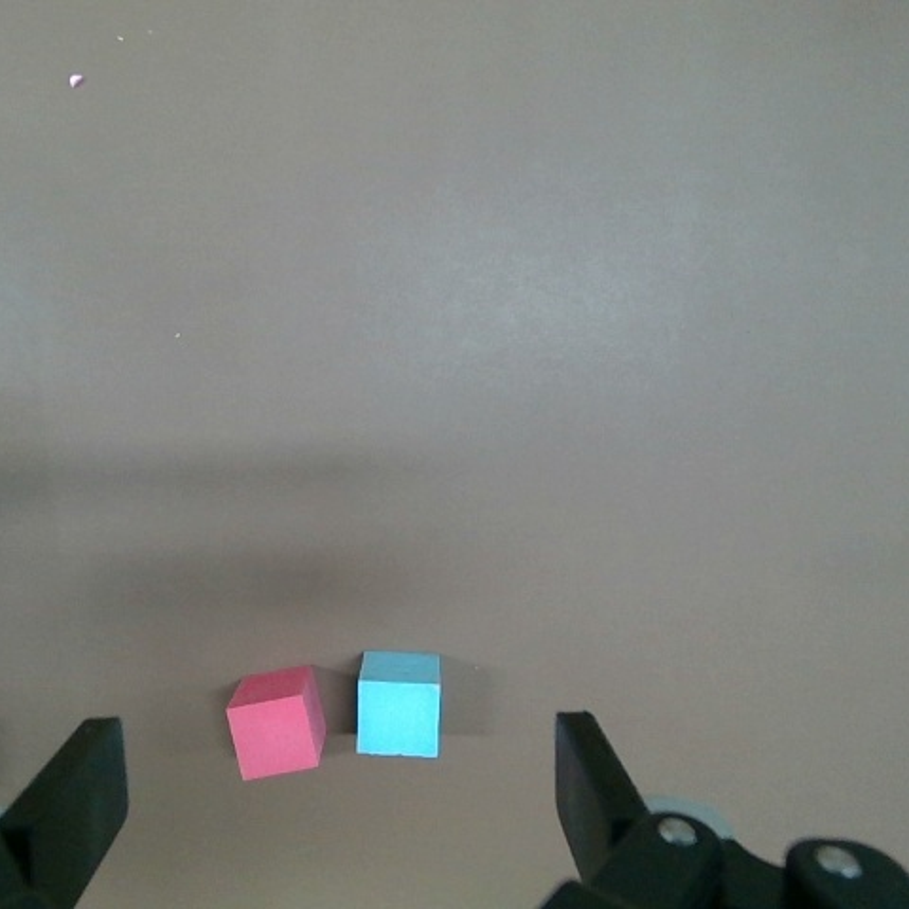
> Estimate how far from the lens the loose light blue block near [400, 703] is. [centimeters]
54.6 centimeters
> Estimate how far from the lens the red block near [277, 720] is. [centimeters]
54.9 centimeters
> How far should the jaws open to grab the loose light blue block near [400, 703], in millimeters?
64 millimeters
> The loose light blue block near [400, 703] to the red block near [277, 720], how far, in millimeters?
93 millimeters
